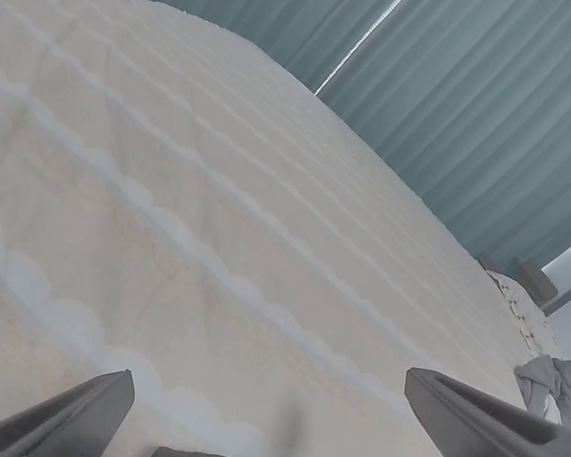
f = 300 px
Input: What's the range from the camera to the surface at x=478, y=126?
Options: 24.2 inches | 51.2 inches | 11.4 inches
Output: 51.2 inches
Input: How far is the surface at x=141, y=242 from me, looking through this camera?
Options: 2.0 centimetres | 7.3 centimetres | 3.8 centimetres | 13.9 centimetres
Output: 13.9 centimetres
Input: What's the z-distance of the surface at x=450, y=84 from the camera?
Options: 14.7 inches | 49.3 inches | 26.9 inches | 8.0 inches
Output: 49.3 inches
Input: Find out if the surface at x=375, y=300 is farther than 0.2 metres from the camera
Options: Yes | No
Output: Yes
